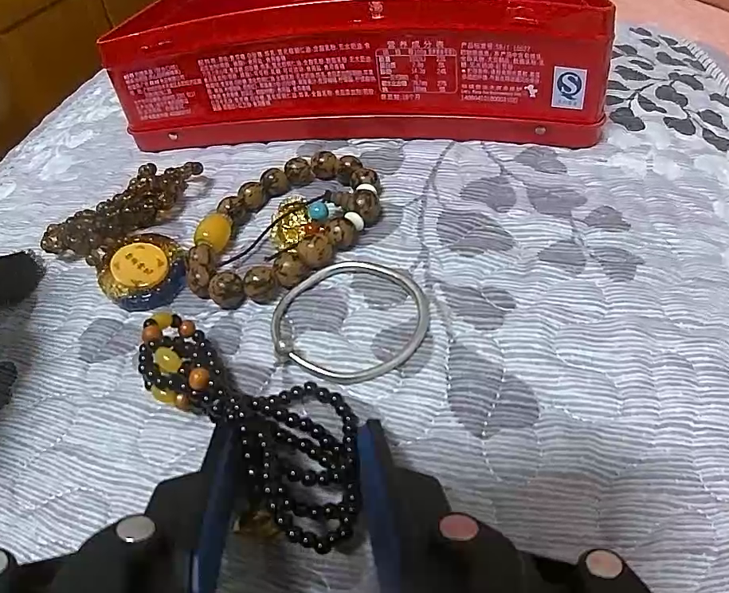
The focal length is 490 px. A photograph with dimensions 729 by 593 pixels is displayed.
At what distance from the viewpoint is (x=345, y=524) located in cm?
10.6

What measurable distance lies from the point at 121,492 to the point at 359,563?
0.224 ft

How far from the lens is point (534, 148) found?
0.671 feet

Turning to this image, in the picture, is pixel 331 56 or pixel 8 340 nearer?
pixel 8 340

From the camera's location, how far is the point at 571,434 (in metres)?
0.118

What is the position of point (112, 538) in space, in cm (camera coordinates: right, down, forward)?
(-4.1, 4.0, 6.6)

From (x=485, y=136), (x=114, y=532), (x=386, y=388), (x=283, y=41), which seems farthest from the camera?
(x=485, y=136)

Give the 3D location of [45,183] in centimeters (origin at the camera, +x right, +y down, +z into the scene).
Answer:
(-18.3, -6.9, 23.6)

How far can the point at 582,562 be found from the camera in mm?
68

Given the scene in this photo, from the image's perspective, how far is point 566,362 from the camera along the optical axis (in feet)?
0.435

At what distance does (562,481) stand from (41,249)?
0.749 ft

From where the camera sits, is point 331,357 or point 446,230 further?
point 446,230

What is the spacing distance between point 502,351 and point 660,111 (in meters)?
0.196

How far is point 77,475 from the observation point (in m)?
0.119

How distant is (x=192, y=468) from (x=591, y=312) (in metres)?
0.127

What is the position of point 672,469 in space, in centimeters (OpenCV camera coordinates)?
(8.5, 4.4, 10.7)

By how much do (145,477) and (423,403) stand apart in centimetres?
7.9

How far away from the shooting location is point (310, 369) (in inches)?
5.41

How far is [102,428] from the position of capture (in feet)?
0.425

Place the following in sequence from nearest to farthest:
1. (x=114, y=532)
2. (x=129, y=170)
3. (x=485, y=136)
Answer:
(x=114, y=532)
(x=485, y=136)
(x=129, y=170)

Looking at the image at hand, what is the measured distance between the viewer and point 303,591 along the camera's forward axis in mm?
98

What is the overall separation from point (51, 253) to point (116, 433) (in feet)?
0.328
